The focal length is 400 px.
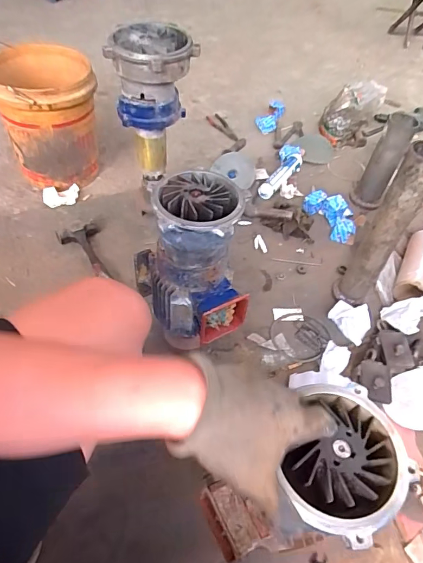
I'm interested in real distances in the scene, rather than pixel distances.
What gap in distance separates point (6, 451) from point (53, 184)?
3.992 ft

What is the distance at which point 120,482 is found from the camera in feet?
2.55

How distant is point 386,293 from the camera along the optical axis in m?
1.17

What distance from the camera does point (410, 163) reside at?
2.742 feet

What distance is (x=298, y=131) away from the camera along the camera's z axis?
177.7 cm

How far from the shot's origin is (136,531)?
0.72m

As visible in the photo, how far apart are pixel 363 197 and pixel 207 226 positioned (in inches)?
37.94

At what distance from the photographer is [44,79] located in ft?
4.56

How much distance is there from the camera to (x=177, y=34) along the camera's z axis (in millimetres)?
1038

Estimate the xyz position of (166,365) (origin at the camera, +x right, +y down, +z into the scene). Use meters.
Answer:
(-0.037, 0.070, 0.327)

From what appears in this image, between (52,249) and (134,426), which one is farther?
(52,249)

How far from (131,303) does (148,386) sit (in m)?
0.29

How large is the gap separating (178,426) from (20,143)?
1303 millimetres

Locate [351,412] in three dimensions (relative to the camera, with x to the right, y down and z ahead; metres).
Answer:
(0.171, 0.161, 0.484)

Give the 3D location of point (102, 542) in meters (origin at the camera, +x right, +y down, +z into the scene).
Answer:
(-0.202, 0.486, 0.710)

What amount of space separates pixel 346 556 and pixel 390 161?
1.13 metres

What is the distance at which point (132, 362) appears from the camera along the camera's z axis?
331mm

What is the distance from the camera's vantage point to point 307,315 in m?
1.12

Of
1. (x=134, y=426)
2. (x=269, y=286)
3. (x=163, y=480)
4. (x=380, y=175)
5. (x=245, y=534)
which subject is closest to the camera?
(x=134, y=426)

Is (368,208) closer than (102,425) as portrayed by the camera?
No

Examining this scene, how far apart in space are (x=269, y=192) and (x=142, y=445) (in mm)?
964

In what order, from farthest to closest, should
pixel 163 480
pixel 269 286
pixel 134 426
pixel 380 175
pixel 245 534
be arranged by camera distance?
pixel 380 175, pixel 269 286, pixel 163 480, pixel 245 534, pixel 134 426

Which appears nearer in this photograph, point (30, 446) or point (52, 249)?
point (30, 446)
